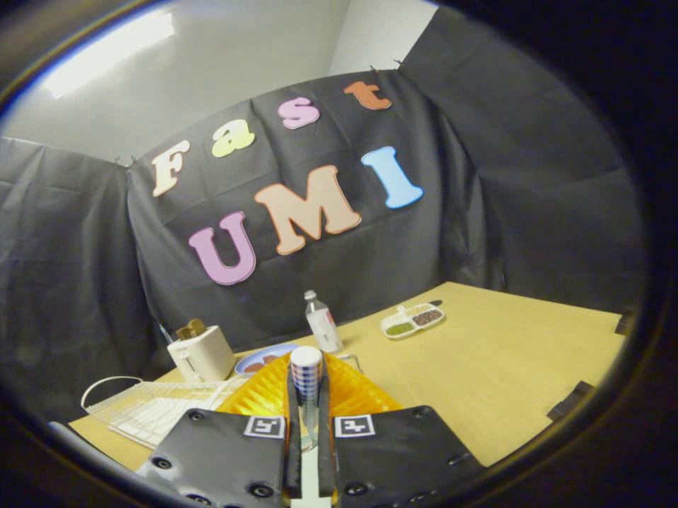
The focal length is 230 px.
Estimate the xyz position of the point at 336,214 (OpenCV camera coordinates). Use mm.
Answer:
(-8, -184, 937)

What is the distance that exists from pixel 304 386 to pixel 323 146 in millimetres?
1064

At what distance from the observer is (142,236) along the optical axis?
0.880 m

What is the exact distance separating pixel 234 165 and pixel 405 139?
0.808 metres

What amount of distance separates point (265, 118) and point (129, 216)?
3.214ft

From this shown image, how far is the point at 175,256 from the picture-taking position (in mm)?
915

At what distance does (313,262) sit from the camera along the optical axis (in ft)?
3.109

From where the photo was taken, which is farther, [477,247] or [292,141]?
[292,141]

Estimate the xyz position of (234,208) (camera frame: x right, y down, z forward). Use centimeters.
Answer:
(-45.8, -23.9, 93.9)

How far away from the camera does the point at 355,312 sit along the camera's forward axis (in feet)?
3.102

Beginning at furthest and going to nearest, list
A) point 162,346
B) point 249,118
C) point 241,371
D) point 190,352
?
point 249,118 > point 162,346 > point 241,371 > point 190,352

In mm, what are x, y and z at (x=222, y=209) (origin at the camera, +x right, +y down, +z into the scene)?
(-524, -237, 938)

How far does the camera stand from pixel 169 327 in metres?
0.880

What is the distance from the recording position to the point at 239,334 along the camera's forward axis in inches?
37.18

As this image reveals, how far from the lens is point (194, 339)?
20.16 inches

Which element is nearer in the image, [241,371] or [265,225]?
[241,371]

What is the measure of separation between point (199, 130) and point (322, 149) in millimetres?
752

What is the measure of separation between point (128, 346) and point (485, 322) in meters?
1.283

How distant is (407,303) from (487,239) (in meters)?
0.463

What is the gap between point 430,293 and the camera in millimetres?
823

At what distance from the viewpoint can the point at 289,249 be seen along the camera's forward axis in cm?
94.3

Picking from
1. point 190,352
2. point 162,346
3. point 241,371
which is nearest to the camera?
point 190,352

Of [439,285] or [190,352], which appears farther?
[439,285]
